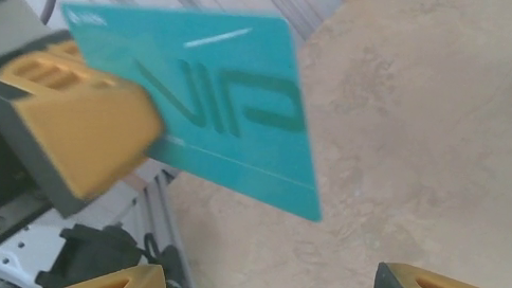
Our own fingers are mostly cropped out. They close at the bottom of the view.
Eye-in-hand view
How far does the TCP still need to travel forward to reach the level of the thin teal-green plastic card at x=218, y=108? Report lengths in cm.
2.6 centimetres
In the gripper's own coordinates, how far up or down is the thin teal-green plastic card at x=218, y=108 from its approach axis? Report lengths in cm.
up by 3.1 centimetres
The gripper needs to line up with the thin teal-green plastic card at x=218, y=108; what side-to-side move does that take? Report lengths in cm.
left by 1.4 centimetres
